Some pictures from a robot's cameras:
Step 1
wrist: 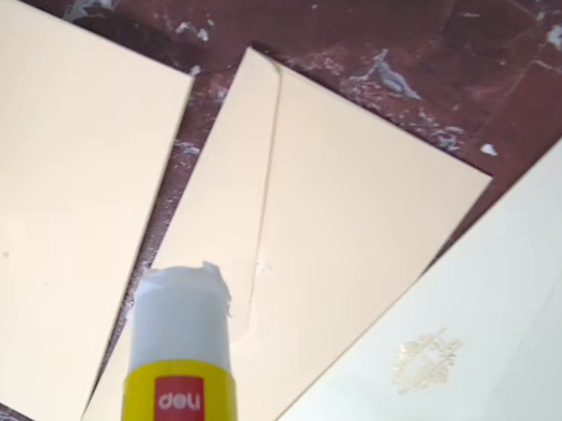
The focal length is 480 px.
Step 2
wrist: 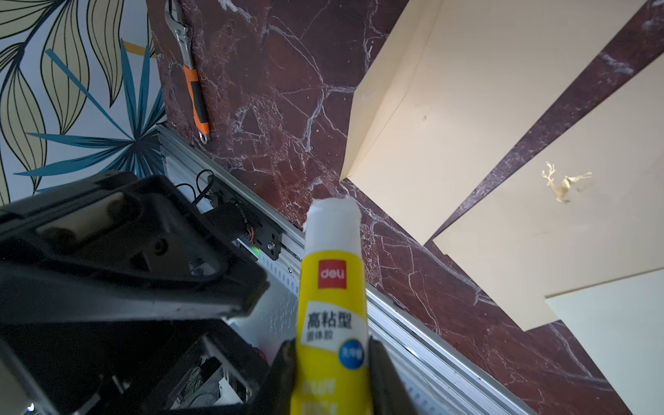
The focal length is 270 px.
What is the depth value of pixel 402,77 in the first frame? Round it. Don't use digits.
twenty-one centimetres
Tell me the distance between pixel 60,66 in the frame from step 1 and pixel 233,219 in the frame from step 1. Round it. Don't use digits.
eleven centimetres
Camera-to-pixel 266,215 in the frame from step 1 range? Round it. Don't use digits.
twenty-three centimetres
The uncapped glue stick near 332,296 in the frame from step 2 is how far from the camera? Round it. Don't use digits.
nine centimetres
